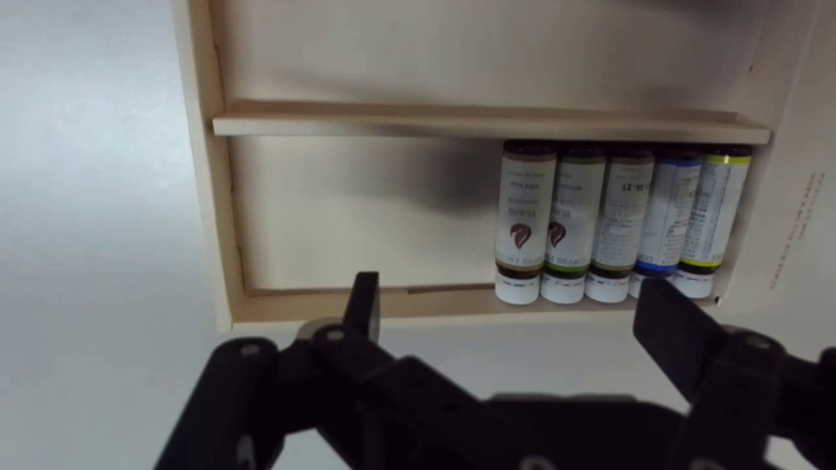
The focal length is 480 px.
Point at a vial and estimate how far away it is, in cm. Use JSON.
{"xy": [530, 155], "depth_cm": 20.9}
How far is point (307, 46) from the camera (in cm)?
19.8
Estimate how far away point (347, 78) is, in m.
0.205
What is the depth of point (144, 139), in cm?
20.3
